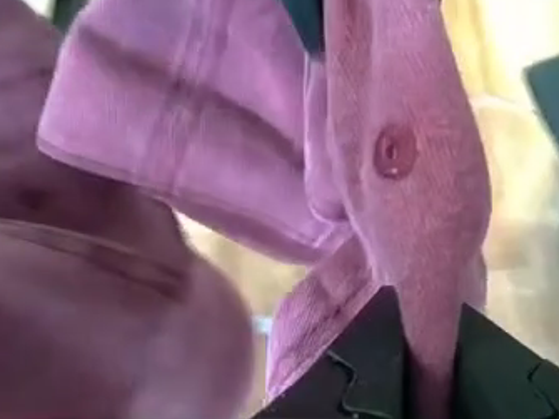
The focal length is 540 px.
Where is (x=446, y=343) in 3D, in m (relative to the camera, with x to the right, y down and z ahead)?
(0.026, 0.021, 0.080)

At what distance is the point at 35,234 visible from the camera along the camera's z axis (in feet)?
0.602

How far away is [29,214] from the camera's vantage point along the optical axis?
0.631 feet

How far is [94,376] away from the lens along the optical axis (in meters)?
0.177

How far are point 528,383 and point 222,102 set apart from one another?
11.7 centimetres

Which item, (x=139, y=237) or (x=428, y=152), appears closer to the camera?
(x=428, y=152)

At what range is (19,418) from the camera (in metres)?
0.156

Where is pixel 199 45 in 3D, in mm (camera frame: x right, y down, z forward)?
(-21, -44, 154)

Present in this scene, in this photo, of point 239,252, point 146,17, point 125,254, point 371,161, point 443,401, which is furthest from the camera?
point 239,252

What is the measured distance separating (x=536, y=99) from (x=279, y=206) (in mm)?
131

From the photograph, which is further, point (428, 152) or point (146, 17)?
point (146, 17)

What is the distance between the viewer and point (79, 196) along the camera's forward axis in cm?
20.1

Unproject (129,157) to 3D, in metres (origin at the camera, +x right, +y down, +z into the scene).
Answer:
(-0.045, -0.016, 0.176)

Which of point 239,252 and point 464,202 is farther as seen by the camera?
point 239,252

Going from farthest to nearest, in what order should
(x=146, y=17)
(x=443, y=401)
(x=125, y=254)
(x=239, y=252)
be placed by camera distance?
(x=239, y=252)
(x=125, y=254)
(x=146, y=17)
(x=443, y=401)

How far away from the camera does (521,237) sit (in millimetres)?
329

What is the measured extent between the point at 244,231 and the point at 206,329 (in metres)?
0.079

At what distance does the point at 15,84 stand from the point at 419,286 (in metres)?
0.166

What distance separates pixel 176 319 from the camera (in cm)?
21.3

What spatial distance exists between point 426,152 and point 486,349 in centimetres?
3.7

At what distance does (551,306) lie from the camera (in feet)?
1.005

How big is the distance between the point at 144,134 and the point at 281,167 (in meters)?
0.044

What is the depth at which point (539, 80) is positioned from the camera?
0.210m
